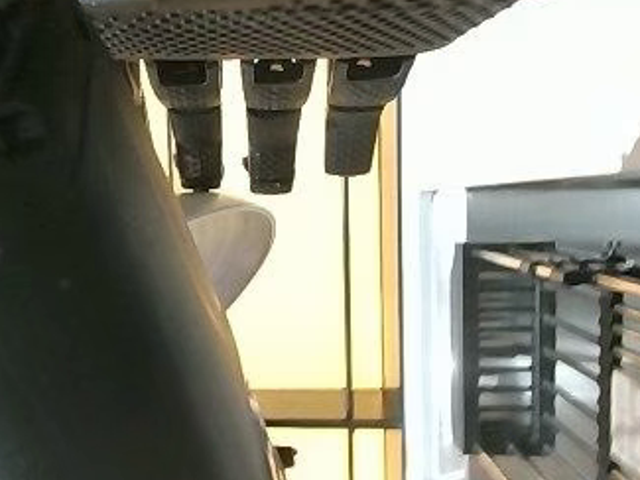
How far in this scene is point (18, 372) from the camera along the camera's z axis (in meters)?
0.056

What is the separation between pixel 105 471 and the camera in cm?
6.8

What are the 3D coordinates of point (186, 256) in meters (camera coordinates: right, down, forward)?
(-0.016, 0.002, 0.069)

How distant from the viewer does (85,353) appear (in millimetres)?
58

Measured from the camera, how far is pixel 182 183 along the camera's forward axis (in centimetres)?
16.6

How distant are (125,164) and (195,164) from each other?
0.349 feet

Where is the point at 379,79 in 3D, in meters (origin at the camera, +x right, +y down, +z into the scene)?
(0.012, -0.036, 0.139)

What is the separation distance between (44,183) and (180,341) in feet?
0.082

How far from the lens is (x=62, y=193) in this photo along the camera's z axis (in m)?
0.051

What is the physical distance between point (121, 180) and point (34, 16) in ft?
0.054

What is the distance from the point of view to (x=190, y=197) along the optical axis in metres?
0.168

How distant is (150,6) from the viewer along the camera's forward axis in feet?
0.203

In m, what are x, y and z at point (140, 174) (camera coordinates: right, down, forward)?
(-0.019, -0.007, 0.061)

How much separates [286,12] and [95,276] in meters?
0.039

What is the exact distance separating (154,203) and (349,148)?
11.1cm

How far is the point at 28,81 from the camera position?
0.046 metres

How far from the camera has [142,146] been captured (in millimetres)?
62
